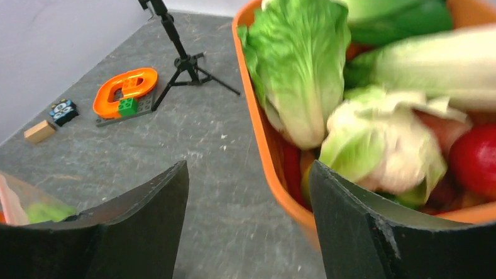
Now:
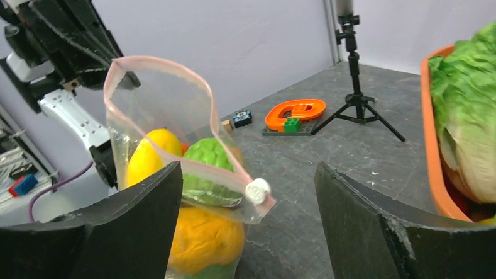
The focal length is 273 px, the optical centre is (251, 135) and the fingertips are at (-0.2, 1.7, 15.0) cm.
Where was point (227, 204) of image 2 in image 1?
out of view
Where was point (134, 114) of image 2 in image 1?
out of view
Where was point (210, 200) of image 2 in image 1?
out of view
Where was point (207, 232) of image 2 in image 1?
out of view
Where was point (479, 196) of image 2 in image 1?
[302, 145]
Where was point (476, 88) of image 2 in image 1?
[279, 57]
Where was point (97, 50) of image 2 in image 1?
out of view
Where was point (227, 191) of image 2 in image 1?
out of view
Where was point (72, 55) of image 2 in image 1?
out of view
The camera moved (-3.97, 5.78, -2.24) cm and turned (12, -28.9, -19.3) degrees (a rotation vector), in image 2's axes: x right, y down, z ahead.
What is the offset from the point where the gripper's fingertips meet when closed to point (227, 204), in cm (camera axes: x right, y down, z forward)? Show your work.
Same point in image 1: out of view, so can't triangulate
Depth by eye ≈ 21.1 cm
Right of the camera = (x − centre x) × depth / focal length = (227 − 251) × 21.1 / 273 = -1.9 cm
Down from the camera = (y − centre y) × depth / focal length = (204 − 135) × 21.1 / 273 = 5.3 cm
From the fingertips = (right, down, depth) − fingertips = (-1.9, 5.3, 21.1) − (-0.2, 1.7, 15.0) = (-1.7, 3.6, 6.1) cm
If I closed now, would that point be between the fingertips? no
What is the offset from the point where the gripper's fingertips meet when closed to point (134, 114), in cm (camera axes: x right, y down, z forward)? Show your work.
Same point in image 1: out of view, so can't triangulate
Depth by eye ≈ 29.1 cm
Right of the camera = (x − centre x) × depth / focal length = (134 − 251) × 29.1 / 273 = -12.5 cm
Down from the camera = (y − centre y) × depth / focal length = (114 − 135) × 29.1 / 273 = -2.2 cm
From the fingertips = (right, down, depth) − fingertips = (-12.5, -2.2, 29.1) − (-0.2, 1.7, 15.0) = (-12.3, -3.9, 14.1) cm
If I closed now, would that point be between the fingertips? no
